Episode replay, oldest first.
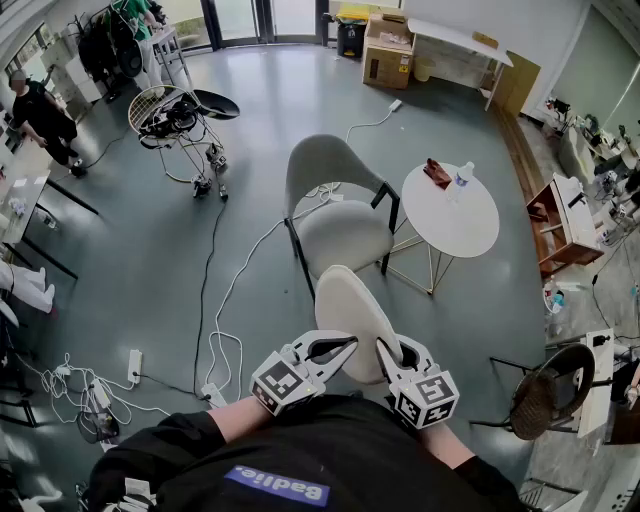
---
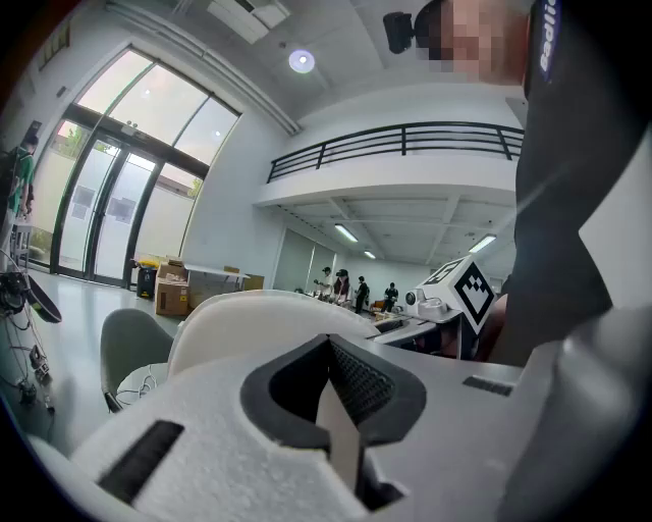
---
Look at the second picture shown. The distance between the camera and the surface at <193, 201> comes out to 2.46m.
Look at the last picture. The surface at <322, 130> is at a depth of 3.01m.
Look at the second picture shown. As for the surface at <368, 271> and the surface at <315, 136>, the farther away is the surface at <368, 271>.
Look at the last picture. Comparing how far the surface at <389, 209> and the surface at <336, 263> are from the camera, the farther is the surface at <336, 263>.
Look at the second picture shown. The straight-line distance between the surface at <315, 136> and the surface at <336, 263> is 4.47m.
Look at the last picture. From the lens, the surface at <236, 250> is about 3.23m away.
